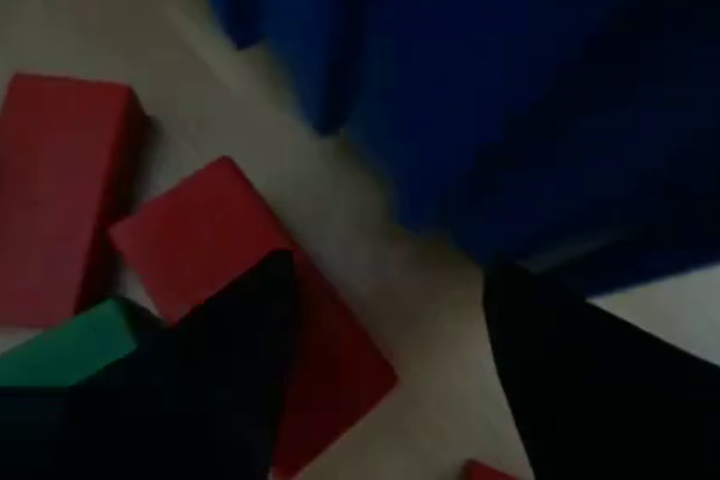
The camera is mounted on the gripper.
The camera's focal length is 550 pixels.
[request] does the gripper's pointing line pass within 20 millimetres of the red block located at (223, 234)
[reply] no
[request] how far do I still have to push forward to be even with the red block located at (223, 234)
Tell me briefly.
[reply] About 6 millimetres.
